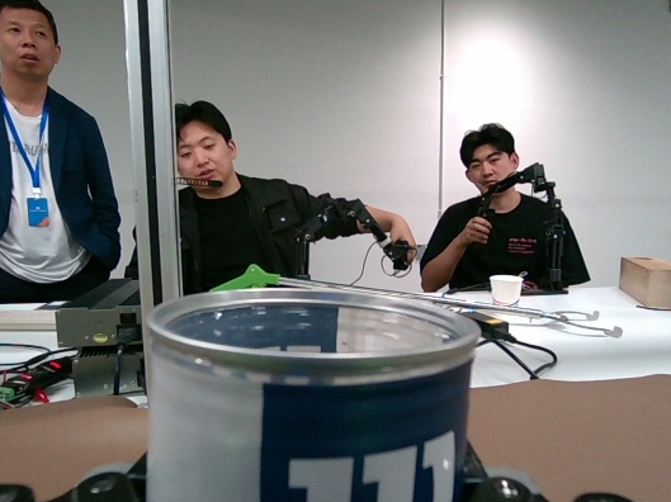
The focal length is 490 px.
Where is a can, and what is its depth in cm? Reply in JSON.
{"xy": [308, 411], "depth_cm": 9.4}
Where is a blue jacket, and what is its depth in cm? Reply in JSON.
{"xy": [80, 164], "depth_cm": 159.0}
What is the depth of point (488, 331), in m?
0.924
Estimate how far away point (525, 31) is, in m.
3.653
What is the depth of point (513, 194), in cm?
180.7
